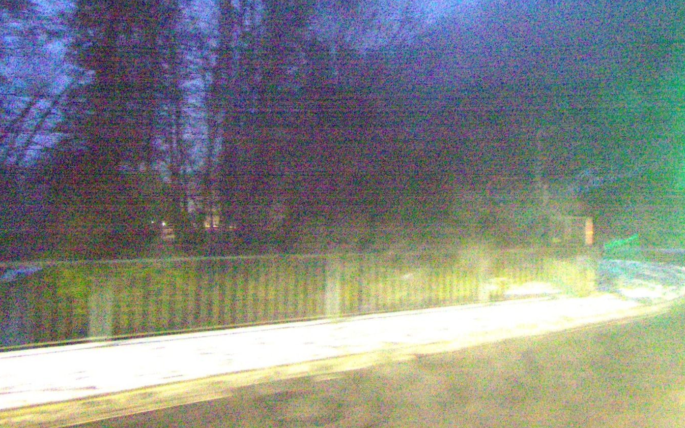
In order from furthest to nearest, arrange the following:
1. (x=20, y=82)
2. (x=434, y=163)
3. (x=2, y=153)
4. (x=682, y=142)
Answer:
(x=682, y=142)
(x=20, y=82)
(x=2, y=153)
(x=434, y=163)

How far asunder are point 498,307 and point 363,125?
10180mm

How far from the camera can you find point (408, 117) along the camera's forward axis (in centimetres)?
1739

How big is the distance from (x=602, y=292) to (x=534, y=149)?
819 inches

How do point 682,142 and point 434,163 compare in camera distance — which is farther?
point 682,142

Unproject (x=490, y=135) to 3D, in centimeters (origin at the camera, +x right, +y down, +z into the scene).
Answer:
(566, -290, 1969)

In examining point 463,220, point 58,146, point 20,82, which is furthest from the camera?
point 20,82

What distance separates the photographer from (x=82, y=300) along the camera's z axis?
36.5ft

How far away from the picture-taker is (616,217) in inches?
2060

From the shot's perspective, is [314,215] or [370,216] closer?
[314,215]

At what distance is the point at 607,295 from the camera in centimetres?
936

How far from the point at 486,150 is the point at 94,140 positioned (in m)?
14.0

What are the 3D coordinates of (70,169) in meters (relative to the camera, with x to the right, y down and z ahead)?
(-8.77, -1.39, 15.66)

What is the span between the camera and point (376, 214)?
749 inches

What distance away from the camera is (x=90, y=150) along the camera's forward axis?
1598 cm

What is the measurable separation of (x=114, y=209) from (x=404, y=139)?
31.7ft

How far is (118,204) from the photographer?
1137 centimetres

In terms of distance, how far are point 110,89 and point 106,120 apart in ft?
3.12

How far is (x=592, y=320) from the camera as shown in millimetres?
8187

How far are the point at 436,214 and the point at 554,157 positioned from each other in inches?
1491

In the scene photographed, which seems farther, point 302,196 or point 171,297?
point 302,196

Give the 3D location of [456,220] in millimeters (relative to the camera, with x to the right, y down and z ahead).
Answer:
(4330, 236, 19374)

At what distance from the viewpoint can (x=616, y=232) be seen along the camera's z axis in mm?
50293
